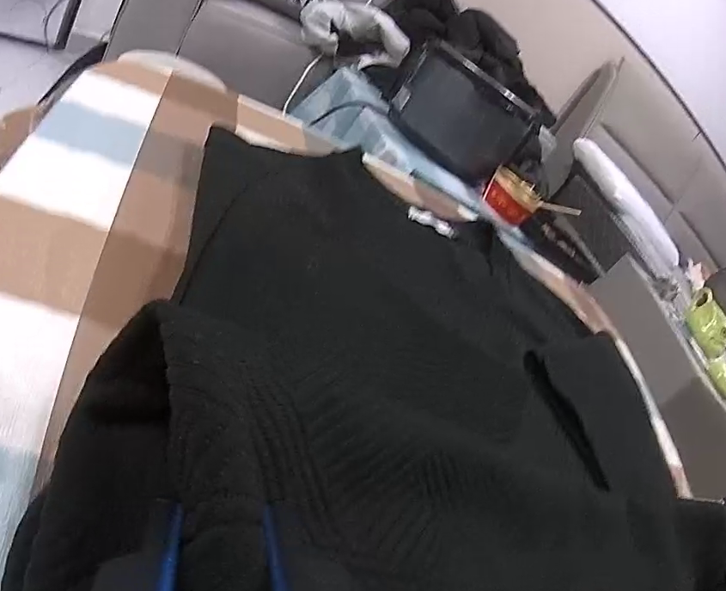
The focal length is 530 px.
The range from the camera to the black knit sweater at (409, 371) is twenty-nine centimetres.
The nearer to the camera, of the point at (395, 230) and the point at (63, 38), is the point at (395, 230).
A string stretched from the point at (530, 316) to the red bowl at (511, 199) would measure seventy-three centimetres.
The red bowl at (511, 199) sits one hundred seventeen centimetres from the camera.
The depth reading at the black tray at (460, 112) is one hundred seventeen centimetres.
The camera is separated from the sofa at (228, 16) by one hundred forty-two centimetres.
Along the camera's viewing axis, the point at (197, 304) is twenty-three centimetres out.
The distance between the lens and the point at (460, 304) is forty-one centimetres.
